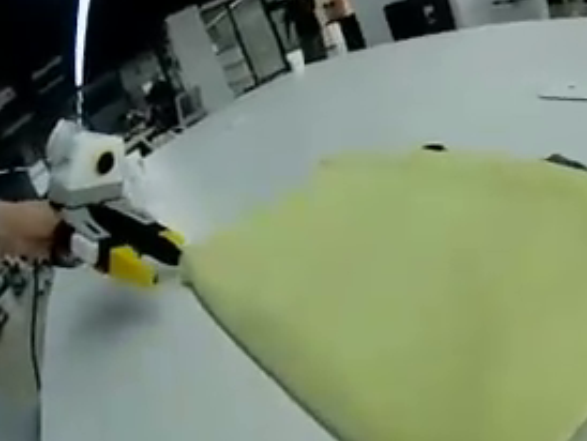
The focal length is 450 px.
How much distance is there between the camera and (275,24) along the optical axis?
587.3cm

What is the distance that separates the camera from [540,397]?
4.96 inches

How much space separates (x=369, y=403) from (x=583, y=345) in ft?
0.282

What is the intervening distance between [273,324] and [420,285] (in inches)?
3.40

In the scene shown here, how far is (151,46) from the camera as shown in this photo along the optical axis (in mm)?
5696

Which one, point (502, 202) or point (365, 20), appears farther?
point (365, 20)

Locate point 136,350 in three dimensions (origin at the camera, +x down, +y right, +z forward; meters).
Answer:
(0.089, -0.126, 0.324)

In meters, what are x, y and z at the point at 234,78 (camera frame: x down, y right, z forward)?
(-1.934, -0.920, 6.046)

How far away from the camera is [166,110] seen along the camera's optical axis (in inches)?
205.95

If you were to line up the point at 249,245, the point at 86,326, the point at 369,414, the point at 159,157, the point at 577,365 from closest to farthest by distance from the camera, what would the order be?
the point at 577,365, the point at 369,414, the point at 249,245, the point at 86,326, the point at 159,157

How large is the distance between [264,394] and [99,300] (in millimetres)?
337

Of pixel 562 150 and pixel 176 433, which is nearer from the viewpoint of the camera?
pixel 176 433

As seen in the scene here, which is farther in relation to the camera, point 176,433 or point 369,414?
point 176,433

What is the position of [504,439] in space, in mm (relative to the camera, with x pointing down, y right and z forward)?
(71, 64, 120)

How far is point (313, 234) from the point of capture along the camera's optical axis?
1.044ft

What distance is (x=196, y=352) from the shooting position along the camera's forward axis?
0.904 feet

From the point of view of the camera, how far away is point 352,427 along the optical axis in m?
0.160

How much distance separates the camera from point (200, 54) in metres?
5.863

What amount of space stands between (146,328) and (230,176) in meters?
0.314

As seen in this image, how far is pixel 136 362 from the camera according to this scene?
308mm

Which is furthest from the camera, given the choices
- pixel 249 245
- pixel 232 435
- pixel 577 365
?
pixel 249 245

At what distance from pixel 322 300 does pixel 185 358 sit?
103mm

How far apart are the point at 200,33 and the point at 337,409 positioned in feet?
20.942
